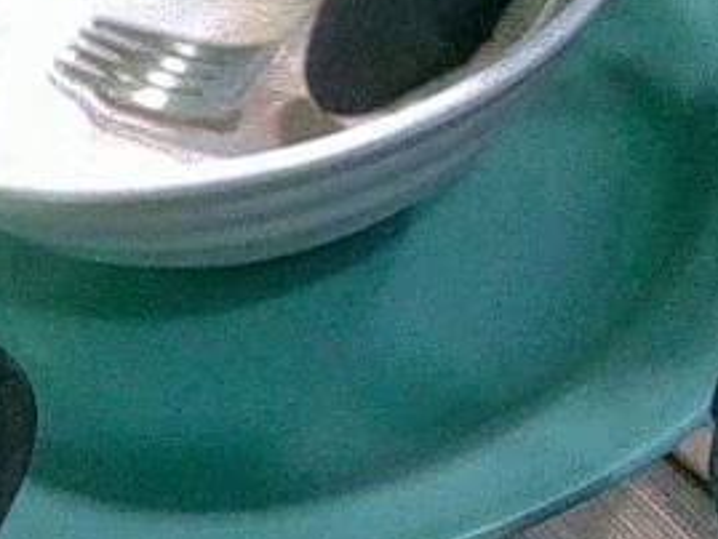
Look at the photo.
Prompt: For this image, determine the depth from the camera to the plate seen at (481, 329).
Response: 20 centimetres.

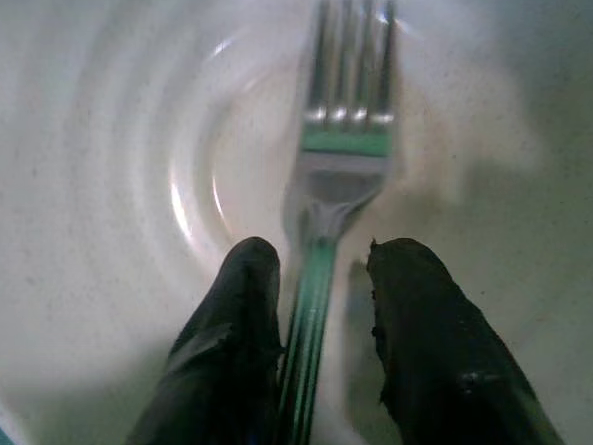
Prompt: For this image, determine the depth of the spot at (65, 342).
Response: 11 centimetres.

